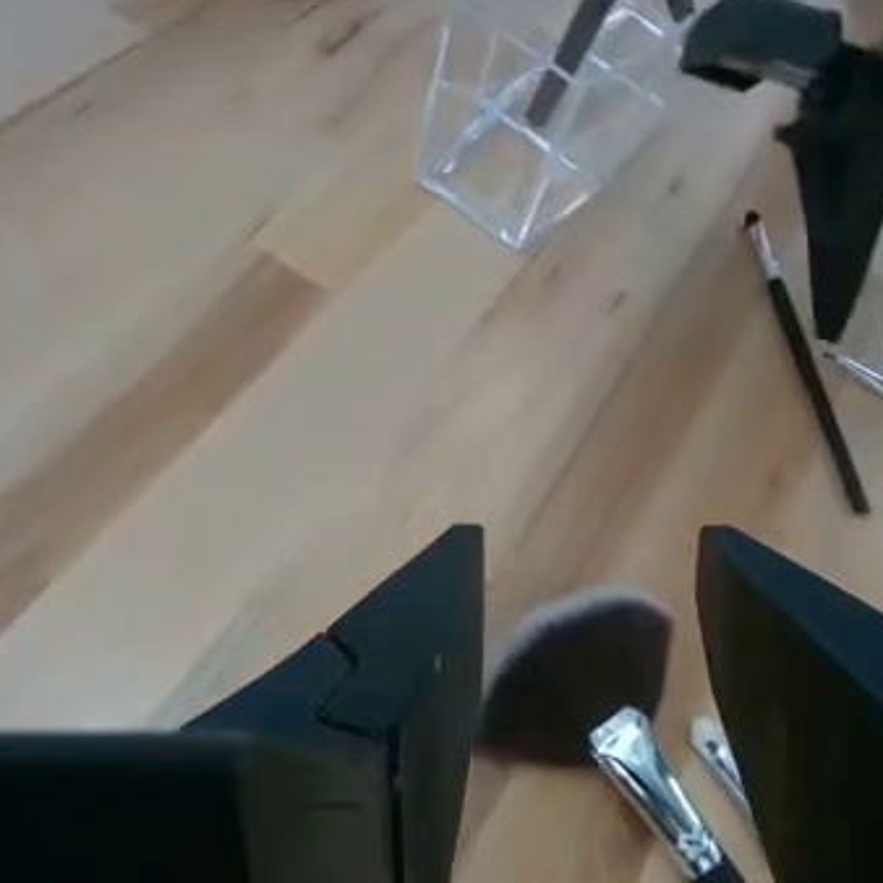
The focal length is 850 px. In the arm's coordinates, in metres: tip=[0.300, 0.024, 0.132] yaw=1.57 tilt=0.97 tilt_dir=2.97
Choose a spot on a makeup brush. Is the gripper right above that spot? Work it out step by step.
Makeup brush: at (581, 664)
Spot straight below the gripper: (428, 790)
Offset right in the picture ≈ 0.041 m
Offset up in the picture ≈ 0.035 m
Picture right, in the arm's axes = (cos(yaw), sin(yaw)) = (cos(1.57), sin(1.57)) = (0.001, 1.000)
Picture up, in the arm's axes = (-sin(yaw), cos(yaw)) = (-1.000, 0.001)
Move = offset right × picture right + offset up × picture up = 0.041 × (0.001, 1.000) + 0.035 × (-1.000, 0.001) = (-0.035, 0.041) m
New position = tip + move = (0.300, 0.024) + (-0.035, 0.041) = (0.265, 0.065) m
Distance to move = √((-0.035)² + 0.041²) = 0.054 m
Lined up (within 0.02 m)? 0.054 ≥ 0.02, so no
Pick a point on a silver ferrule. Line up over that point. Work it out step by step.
Silver ferrule: at (633, 764)
Spot straight below the gripper: (428, 790)
Offset right in the picture ≈ 0.057 m
Offset up in the picture ≈ 0.008 m
Picture right, in the arm's axes = (cos(yaw), sin(yaw)) = (cos(1.57), sin(1.57)) = (0.001, 1.000)
Picture up, in the arm's axes = (-sin(yaw), cos(yaw)) = (-1.000, 0.001)
Move = offset right × picture right + offset up × picture up = 0.057 × (0.001, 1.000) + 0.008 × (-1.000, 0.001) = (-0.008, 0.057) m
New position = tip + move = (0.300, 0.024) + (-0.008, 0.057) = (0.292, 0.081) m
Distance to move = √((-0.008)² + 0.057²) = 0.058 m
Lined up before moving (within 0.02 m)? 0.058 ≥ 0.02, so no
